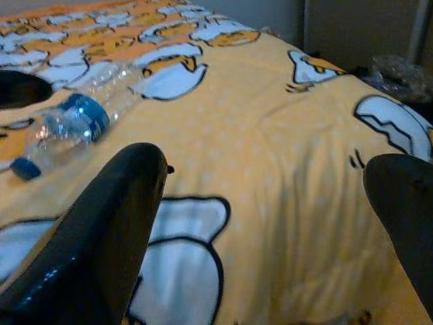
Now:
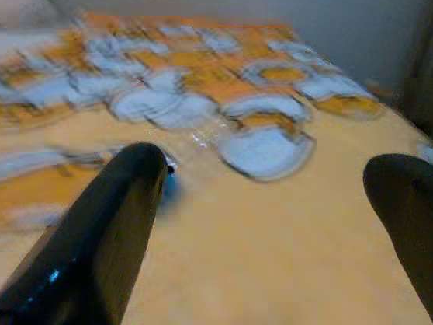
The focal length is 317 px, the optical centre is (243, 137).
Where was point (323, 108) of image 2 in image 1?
[216, 44]
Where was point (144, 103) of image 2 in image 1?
[53, 77]
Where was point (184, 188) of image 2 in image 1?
[109, 118]
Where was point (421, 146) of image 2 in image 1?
[288, 52]
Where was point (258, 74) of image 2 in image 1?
[156, 34]
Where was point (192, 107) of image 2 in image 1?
[99, 70]
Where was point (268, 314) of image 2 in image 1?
[191, 164]
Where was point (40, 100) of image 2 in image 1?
out of view
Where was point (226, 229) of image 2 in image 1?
[149, 131]
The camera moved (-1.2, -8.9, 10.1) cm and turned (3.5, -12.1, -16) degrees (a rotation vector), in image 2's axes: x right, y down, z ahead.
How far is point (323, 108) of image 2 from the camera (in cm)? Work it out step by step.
Match in image 1: (216, 44)
Lens distortion: small
With the camera's turn undone = (216, 44) rotated by (-3.5, 12.1, 16) degrees = (306, 69)
Shift in y = 69 - 108 = -39 px
Pixels from centre = 69 - 137 = -68 px
Depth = (focal length · move down - pixels from centre · move ahead) / shift = (317 · (-8.9) - (-68) · 10.1) / (-39) = (-2821.3 - (-686.8)) / (-39) = -2134.5 / (-39) = 54.7 cm
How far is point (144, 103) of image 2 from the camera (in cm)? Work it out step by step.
Match in image 1: (53, 77)
Lens distortion: small
With the camera's turn undone = (53, 77) rotated by (-3.5, 12.1, 16) degrees = (154, 65)
Shift in y = 65 - 103 = -38 px
Pixels from centre = 65 - 137 = -72 px
Depth = (focal length · move down - pixels from centre · move ahead) / shift = (317 · (-8.9) - (-72) · 10.1) / (-38) = (-2821.3 - (-727.2)) / (-38) = -2094.1 / (-38) = 55.1 cm
